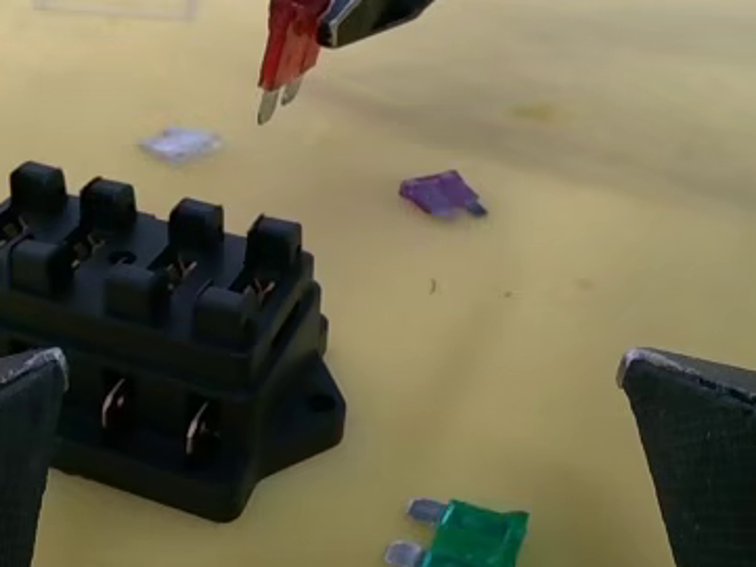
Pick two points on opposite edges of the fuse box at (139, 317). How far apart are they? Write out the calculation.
Actual size ≈ 5.0 cm
Edges: (101, 482), (162, 221)
Size in the image = √((162 − 101)² + (482 − 221)²) = 268 px
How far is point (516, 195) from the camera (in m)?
0.24
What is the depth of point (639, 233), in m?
0.23
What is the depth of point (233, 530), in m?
0.14
